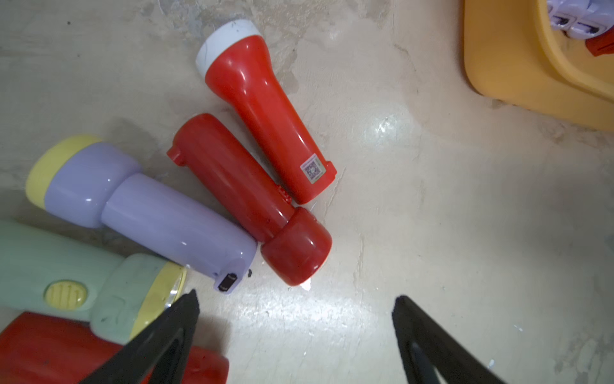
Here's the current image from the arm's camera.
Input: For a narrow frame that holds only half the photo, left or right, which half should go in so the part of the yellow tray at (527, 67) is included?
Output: right
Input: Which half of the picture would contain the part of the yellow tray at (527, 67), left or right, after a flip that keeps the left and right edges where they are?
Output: right
